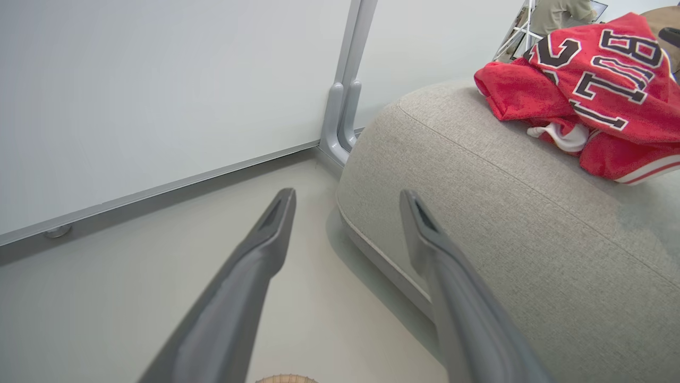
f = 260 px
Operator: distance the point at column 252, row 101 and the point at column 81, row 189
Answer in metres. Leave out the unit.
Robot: 0.305
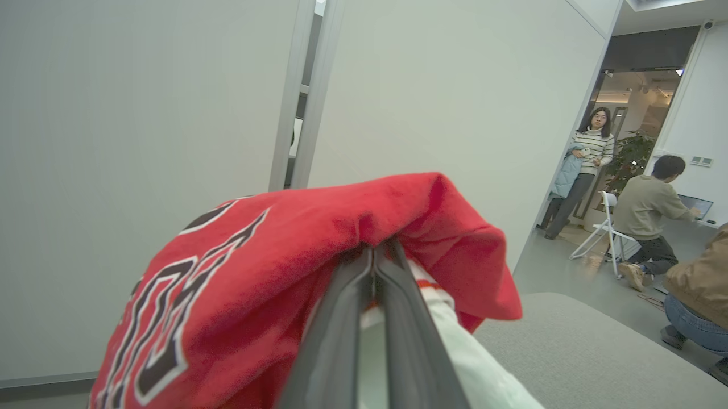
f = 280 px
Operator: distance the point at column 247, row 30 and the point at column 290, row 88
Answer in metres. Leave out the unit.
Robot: 0.123
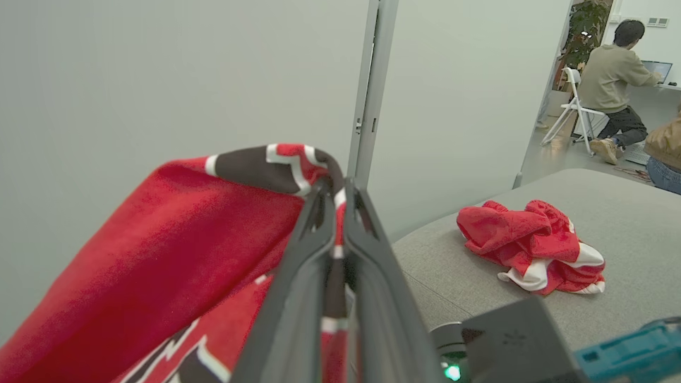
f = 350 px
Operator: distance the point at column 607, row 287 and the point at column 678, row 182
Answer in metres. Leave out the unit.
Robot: 1.919
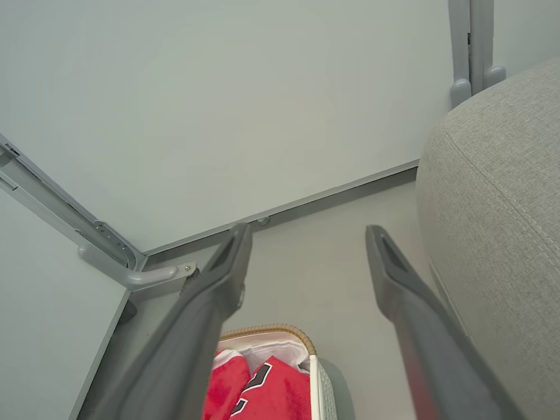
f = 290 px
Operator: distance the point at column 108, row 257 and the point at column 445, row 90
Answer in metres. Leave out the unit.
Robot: 0.889
